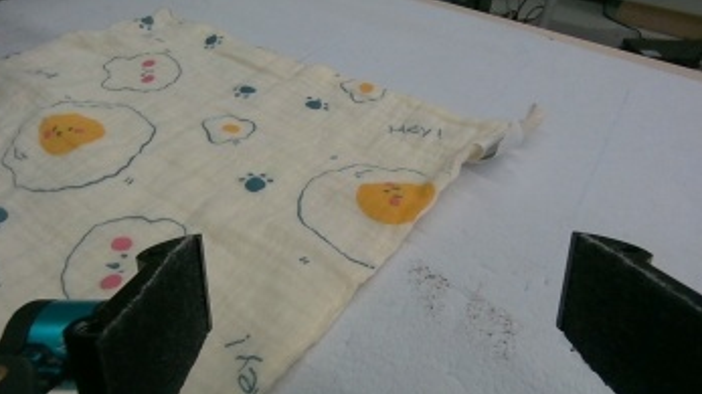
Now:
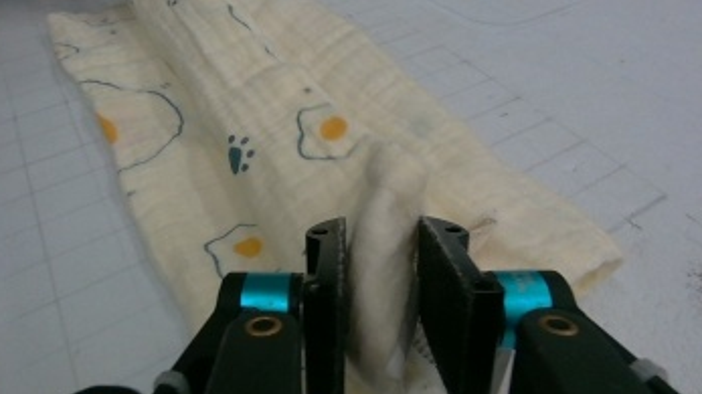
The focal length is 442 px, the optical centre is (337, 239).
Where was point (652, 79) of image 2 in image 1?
[373, 112]
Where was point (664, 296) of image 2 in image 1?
[394, 294]
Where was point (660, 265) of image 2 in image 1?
[389, 269]
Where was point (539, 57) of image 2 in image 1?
[283, 108]
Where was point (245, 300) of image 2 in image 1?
on the gripper
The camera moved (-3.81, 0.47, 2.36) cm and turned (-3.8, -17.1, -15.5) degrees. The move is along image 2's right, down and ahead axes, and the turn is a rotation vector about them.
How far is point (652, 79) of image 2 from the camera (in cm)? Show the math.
In image 1: (373, 112)
Lens distortion: small
With the camera's turn undone = (373, 112) rotated by (3.8, 17.1, 15.5) degrees = (556, 102)
Disparity in x = 556 - 652 = -96 px
Pixels from centre = 556 - 337 = 219 px
Depth = (focal length × move right - pixels from centre × move ahead) / disparity = (442 × (-3.81) - 219 × 2.36) / (-96) = (-1684.02 - 516.84) / (-96) = -2200.86 / (-96) = 22.9 cm
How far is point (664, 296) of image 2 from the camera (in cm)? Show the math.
In image 1: (394, 294)
Lens distortion: small
With the camera's turn undone = (394, 294) rotated by (3.8, 17.1, 15.5) degrees = (520, 301)
Disparity in x = 520 - 664 = -144 px
Pixels from centre = 520 - 337 = 183 px
Depth = (focal length × move right - pixels from centre × move ahead) / disparity = (442 × (-3.81) - 183 × 2.36) / (-144) = (-1684.02 - 431.88) / (-144) = -2115.9 / (-144) = 14.7 cm
